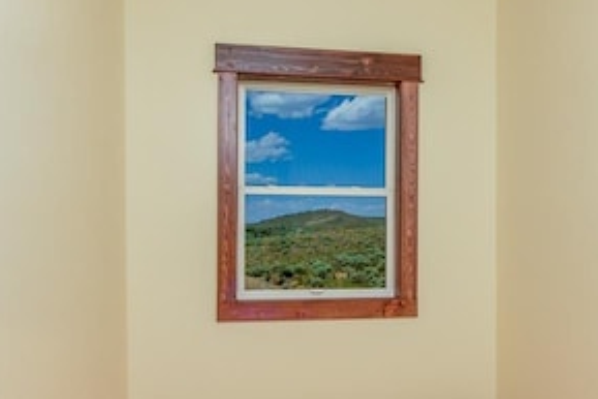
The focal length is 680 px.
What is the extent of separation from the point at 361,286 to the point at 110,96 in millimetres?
1639

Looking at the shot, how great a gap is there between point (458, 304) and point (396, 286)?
1.22ft

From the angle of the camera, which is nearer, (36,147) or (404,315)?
(36,147)

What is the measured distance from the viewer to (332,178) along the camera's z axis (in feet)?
12.6

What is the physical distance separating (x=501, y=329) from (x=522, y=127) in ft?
3.72

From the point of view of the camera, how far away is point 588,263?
274cm

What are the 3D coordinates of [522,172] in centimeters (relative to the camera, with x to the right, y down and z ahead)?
(117, -14, 344)

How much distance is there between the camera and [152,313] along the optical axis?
11.7ft

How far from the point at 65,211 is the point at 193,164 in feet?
4.55

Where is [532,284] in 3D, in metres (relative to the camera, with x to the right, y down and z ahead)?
(1.19, 0.43, 3.27)

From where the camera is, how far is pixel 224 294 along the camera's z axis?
3609 mm

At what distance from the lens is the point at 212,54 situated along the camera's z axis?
370 cm

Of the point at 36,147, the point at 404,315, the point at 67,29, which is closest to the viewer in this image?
the point at 36,147

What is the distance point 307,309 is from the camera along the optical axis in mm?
3645

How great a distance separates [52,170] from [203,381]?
177 centimetres

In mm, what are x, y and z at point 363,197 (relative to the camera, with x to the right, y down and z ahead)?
(377, -5, 3858)

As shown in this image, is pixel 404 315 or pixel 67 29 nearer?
pixel 67 29

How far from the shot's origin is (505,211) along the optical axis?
363cm

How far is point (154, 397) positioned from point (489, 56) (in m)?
2.62

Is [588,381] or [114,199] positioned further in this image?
[114,199]

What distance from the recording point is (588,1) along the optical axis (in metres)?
2.85

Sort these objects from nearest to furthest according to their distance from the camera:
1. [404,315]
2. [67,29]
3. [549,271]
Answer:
[67,29] → [549,271] → [404,315]

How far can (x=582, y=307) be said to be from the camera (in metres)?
2.78
